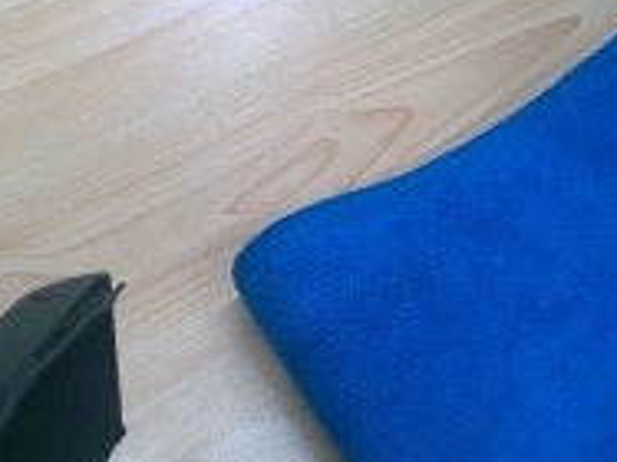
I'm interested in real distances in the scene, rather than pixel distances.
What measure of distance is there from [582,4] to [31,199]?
180 millimetres

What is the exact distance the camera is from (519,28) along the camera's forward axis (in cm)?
22.7

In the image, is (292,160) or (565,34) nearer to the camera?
(292,160)

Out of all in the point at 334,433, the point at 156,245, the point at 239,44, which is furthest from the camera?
the point at 239,44

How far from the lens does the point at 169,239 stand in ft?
0.568

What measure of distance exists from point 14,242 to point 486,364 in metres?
0.112

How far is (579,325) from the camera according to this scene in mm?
166

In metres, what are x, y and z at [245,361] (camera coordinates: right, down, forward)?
(-0.014, 0.029, 0.158)

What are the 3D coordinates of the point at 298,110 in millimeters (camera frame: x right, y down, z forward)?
(-3, -33, 199)

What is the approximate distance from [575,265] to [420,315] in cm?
4.5

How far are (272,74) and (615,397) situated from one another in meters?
0.123

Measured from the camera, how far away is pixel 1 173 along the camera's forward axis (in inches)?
7.02

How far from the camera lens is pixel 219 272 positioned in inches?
6.67

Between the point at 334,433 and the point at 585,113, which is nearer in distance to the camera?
the point at 334,433

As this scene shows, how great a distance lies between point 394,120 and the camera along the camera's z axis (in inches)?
7.91

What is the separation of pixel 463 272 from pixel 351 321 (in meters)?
0.032

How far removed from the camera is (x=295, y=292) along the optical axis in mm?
148

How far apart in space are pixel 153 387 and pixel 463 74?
0.127 metres

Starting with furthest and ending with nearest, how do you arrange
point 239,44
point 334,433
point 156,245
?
point 239,44, point 156,245, point 334,433

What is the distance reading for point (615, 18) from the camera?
9.21 inches

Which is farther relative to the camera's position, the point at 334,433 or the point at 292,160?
the point at 292,160

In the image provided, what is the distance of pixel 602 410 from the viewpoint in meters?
0.155

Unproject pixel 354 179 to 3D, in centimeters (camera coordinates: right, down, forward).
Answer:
(1.2, -1.3, 18.8)
